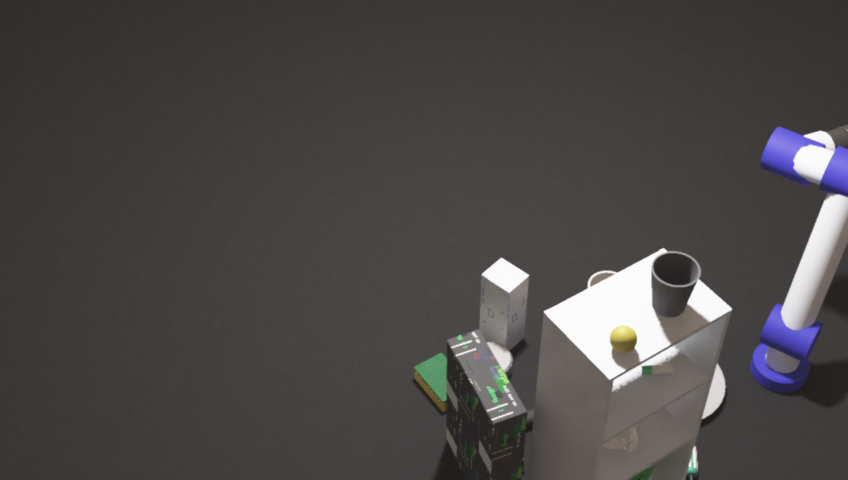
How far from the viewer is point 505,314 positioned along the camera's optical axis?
85.99 inches

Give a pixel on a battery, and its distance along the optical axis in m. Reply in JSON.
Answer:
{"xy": [656, 369], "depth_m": 1.806}

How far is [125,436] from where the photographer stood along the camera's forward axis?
7.013 feet

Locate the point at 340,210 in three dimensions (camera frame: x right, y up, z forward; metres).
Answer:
(-0.187, 0.066, 2.560)

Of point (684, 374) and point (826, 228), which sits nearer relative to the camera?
point (684, 374)

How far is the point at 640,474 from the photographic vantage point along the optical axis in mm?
1979

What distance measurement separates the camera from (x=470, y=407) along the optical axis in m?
1.893

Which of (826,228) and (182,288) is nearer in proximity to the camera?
(826,228)

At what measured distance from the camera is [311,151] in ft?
8.867

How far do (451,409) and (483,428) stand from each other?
169 mm

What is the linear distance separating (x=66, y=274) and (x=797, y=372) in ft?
4.938

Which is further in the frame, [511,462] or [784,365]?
[784,365]

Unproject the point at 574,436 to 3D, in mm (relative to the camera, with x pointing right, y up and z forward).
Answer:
(235, -306, 1782)

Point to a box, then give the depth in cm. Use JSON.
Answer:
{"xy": [503, 304], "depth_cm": 217.0}

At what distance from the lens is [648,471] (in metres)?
1.985

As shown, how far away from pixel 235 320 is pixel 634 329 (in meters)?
0.960

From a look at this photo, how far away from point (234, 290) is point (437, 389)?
0.512 m

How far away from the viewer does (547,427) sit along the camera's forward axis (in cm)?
185.5

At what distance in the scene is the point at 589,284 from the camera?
2.240 meters
